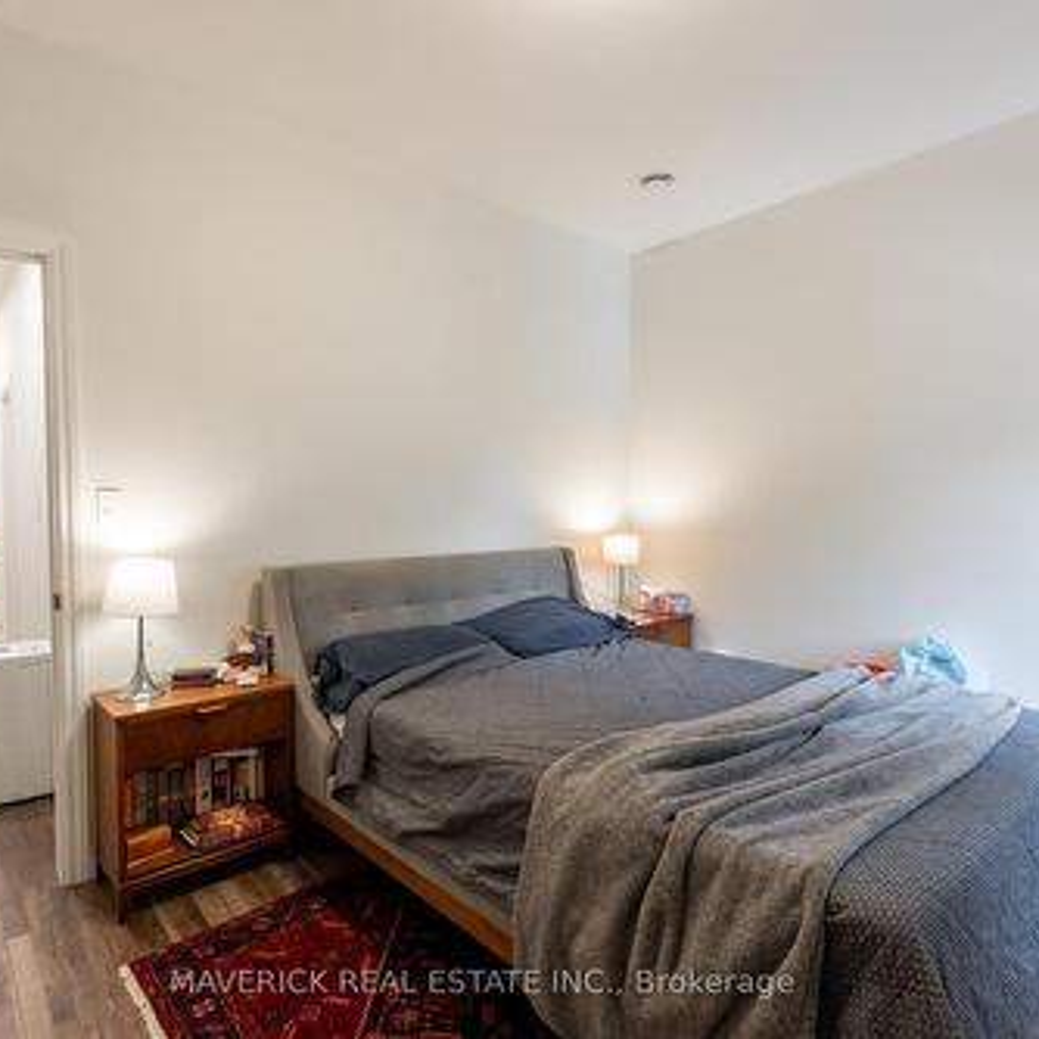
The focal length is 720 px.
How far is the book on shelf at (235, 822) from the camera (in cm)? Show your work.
Opposite edges: (179, 838), (274, 814)
Real size ≈ 34.3 cm
Size in the image = sqrt((274 - 179)^2 + (838 - 814)^2) = 98 px
Depth = focal length * real size / size in the image = 720 * 34.3 / 98 = 252.0 cm
